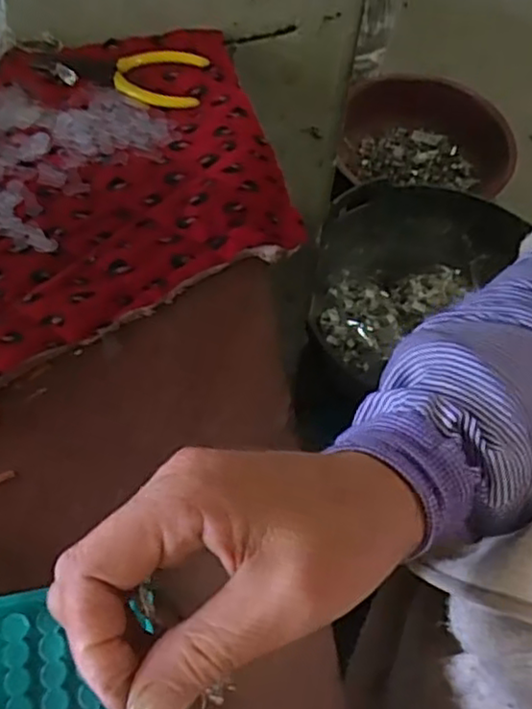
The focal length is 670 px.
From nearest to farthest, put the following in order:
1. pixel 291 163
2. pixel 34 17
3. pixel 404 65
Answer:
pixel 34 17 → pixel 291 163 → pixel 404 65

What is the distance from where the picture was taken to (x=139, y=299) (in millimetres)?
383

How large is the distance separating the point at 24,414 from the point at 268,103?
0.367 m

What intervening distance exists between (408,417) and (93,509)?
0.163 meters

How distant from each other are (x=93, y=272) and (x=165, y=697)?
0.256 m

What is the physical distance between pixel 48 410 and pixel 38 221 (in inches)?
5.17

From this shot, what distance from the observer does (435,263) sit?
1264mm

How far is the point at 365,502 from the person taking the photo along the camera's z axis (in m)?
0.227

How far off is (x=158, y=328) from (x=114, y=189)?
0.109 m

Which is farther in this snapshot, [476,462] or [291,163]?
[291,163]

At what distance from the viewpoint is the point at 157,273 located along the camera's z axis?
0.394 metres

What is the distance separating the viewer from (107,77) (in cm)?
48.0

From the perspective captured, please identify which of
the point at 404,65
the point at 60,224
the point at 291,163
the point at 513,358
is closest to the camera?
the point at 513,358

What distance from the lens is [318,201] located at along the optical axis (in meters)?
0.688

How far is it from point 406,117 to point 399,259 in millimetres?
471

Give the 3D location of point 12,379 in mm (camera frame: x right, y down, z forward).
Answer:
(-137, 14, 354)

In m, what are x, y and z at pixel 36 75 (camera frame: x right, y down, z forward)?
(-0.163, -0.197, 0.477)

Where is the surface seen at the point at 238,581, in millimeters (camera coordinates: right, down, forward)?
(-9, 71, 207)

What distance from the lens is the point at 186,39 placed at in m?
0.499

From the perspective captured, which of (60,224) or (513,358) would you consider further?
(60,224)

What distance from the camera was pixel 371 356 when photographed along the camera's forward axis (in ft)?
3.683

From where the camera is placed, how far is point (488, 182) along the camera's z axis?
1513 mm

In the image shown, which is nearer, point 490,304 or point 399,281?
point 490,304
